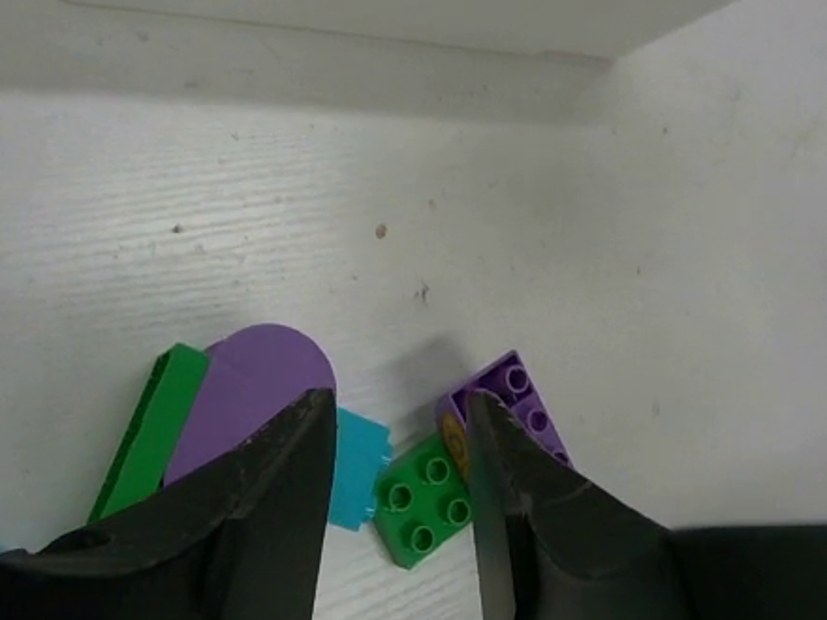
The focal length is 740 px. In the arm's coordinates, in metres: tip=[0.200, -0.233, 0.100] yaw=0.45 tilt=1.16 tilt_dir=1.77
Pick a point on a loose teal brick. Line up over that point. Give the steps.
Loose teal brick: pixel (359, 466)
Where the gripper would land: (272, 433)
Gap right in the picture ≈ 0.018 m
Gap up in the picture ≈ -0.011 m
Picture right, in the arm's axes = (cos(yaw), sin(yaw)) = (cos(0.45), sin(0.45)) = (0.900, 0.435)
Picture up, in the arm's axes = (-sin(yaw), cos(yaw)) = (-0.435, 0.900)
Move = gap right × picture right + gap up × picture up = 0.018 × (0.900, 0.435) + (-0.011) × (-0.435, 0.900) = (0.021, -0.002) m
Target = tip + move = (0.200, -0.233) + (0.021, -0.002) = (0.221, -0.235) m
Length of the move = √(0.021² + (-0.002)²) = 0.021 m
Already lined up (within 0.02 m)? 0.021 ≥ 0.02, so no
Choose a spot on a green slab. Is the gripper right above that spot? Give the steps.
Green slab: pixel (143, 451)
Where the gripper would land: (272, 433)
Gap right in the picture ≈ -0.041 m
Gap up in the picture ≈ -0.008 m
Picture right, in the arm's axes = (cos(yaw), sin(yaw)) = (cos(0.45), sin(0.45)) = (0.900, 0.435)
Picture up, in the arm's axes = (-sin(yaw), cos(yaw)) = (-0.435, 0.900)
Move = gap right × picture right + gap up × picture up = -0.041 × (0.900, 0.435) + (-0.008) × (-0.435, 0.900) = (-0.033, -0.025) m
Target = tip + move = (0.200, -0.233) + (-0.033, -0.025) = (0.167, -0.258) m
Length of the move = √((-0.033)² + (-0.025)²) = 0.041 m
Lined up (within 0.02 m)? 0.041 ≥ 0.02, so no
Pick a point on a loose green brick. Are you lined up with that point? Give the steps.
Loose green brick: pixel (425, 504)
Where the gripper would land: (272, 433)
Gap right in the picture ≈ 0.051 m
Gap up in the picture ≈ -0.023 m
Picture right, in the arm's axes = (cos(yaw), sin(yaw)) = (cos(0.45), sin(0.45)) = (0.900, 0.435)
Picture up, in the arm's axes = (-sin(yaw), cos(yaw)) = (-0.435, 0.900)
Move = gap right × picture right + gap up × picture up = 0.051 × (0.900, 0.435) + (-0.023) × (-0.435, 0.900) = (0.056, 0.001) m
Target = tip + move = (0.200, -0.233) + (0.056, 0.001) = (0.256, -0.232) m
Length of the move = √(0.056² + 0.001²) = 0.056 m
Lined up (within 0.02 m)? 0.056 ≥ 0.02, so no
